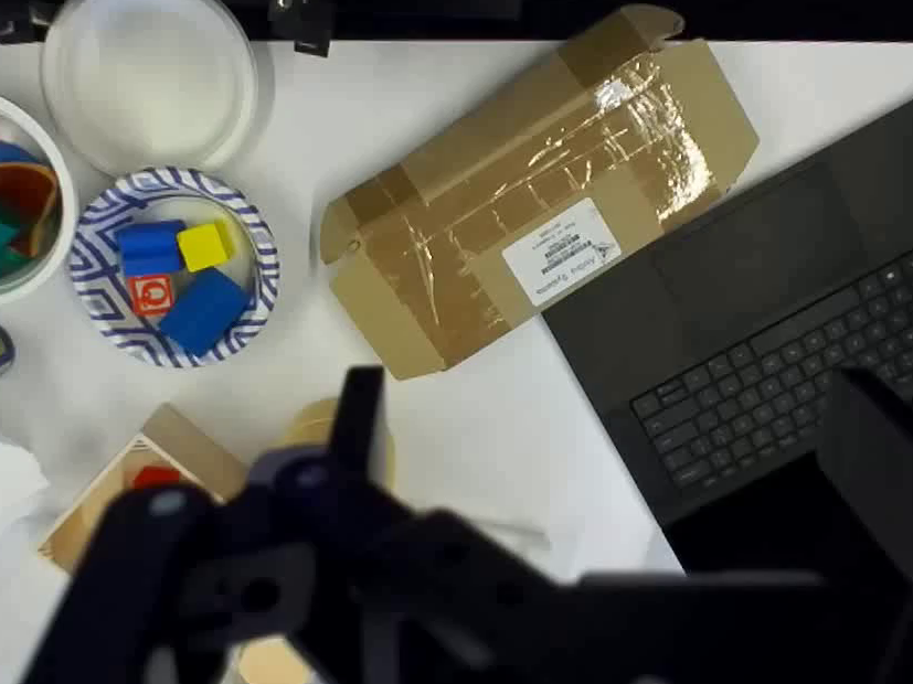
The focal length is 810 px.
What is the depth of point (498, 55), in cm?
58.9
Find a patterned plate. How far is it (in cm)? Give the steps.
Location: (96, 276)
Edge pixels: (102, 194), (248, 340)
Apparent size = √((248 − 102)² + (340 − 194)²) = 206 px
True size ≈ 14.4 cm
Distance = focal length × true size / apparent size = 810 × 14.4 / 206 = 56.6 cm
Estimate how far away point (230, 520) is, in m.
0.11
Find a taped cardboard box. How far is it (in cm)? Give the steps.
Location: (532, 183)
Edge pixels: (344, 307), (722, 72)
Apparent size = √((722 − 344)² + (307 − 72)²) = 445 px
True size ≈ 30.8 cm
Distance = focal length × true size / apparent size = 810 × 30.8 / 445 = 56.1 cm
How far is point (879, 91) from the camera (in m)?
0.61
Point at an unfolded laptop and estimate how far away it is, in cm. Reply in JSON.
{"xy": [758, 248], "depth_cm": 63.4}
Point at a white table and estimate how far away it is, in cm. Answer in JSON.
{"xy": [400, 94], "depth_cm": 59.3}
